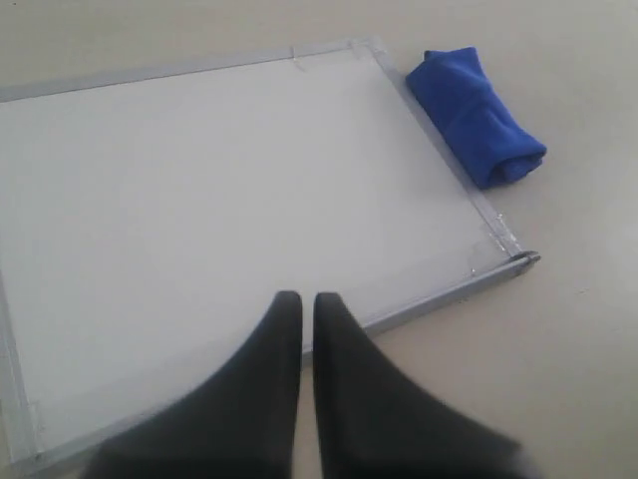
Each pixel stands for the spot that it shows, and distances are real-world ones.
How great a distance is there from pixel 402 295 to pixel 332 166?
138 mm

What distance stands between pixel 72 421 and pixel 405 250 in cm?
27.4

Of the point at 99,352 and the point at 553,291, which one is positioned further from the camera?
the point at 553,291

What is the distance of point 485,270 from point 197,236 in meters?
0.247

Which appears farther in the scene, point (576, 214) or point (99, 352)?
point (576, 214)

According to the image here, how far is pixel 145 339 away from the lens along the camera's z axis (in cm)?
34.3

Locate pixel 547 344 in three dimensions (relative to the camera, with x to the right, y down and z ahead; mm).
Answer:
(187, 103, 401)

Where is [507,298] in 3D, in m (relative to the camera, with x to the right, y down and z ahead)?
(0.161, 0.069, 0.417)

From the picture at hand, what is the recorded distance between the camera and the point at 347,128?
19.29 inches

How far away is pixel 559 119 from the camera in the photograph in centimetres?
55.9

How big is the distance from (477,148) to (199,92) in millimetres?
271

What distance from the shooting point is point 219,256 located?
388 mm

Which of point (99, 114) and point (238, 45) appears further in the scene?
point (238, 45)

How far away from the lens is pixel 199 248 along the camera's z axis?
0.388m

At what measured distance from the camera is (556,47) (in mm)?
636

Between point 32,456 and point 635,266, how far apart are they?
0.503 m

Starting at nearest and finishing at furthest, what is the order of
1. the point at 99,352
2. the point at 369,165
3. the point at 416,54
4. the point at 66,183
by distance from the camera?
the point at 99,352, the point at 66,183, the point at 369,165, the point at 416,54

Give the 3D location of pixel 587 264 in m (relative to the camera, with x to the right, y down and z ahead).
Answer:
(0.247, 0.043, 0.453)

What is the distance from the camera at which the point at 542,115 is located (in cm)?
55.8

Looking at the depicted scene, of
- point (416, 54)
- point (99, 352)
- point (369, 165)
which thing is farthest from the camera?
point (416, 54)

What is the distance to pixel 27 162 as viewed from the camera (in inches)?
15.72

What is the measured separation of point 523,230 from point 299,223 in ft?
0.696

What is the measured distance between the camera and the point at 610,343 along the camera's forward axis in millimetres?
412
